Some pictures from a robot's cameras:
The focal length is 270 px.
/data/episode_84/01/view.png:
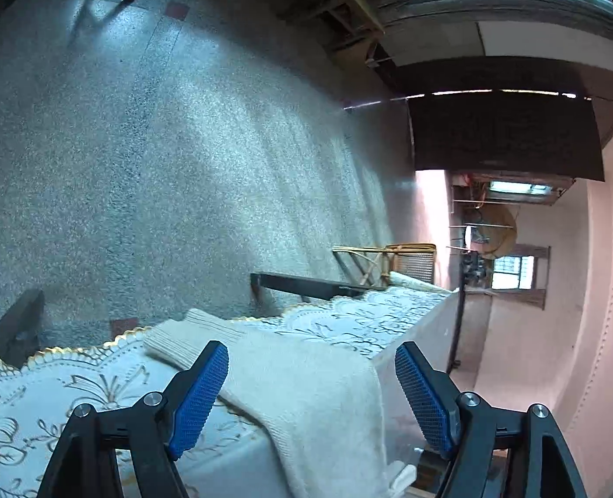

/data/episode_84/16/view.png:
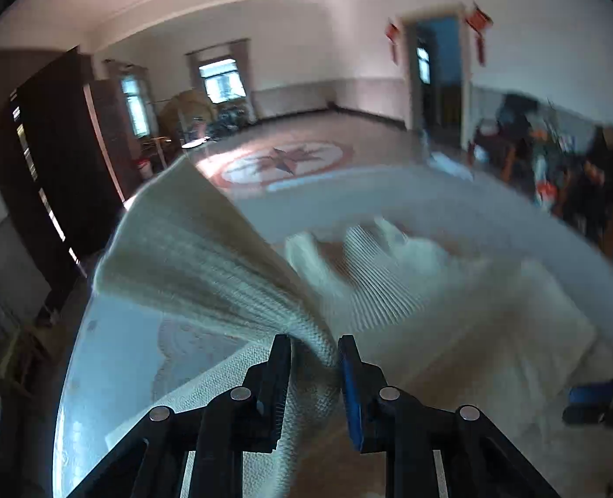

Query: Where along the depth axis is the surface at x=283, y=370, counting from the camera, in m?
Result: 0.09 m
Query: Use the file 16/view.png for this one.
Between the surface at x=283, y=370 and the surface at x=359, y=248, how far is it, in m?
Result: 0.24 m
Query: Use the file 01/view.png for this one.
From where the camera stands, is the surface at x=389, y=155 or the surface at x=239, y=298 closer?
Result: The surface at x=239, y=298
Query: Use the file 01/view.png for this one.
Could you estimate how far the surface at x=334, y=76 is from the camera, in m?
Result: 1.47 m
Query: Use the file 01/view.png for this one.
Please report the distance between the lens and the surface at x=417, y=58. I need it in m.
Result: 1.86 m
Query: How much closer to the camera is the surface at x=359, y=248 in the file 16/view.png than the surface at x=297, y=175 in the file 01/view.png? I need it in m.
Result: 0.89 m
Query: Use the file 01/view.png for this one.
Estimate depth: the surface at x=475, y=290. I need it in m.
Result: 5.65 m
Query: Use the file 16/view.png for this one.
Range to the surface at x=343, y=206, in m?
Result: 0.40 m
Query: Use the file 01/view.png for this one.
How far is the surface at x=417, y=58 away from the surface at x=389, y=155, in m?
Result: 1.04 m
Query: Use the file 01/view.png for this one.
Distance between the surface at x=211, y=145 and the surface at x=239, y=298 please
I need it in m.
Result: 0.56 m
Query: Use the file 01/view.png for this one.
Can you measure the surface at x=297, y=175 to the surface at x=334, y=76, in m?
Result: 0.85 m
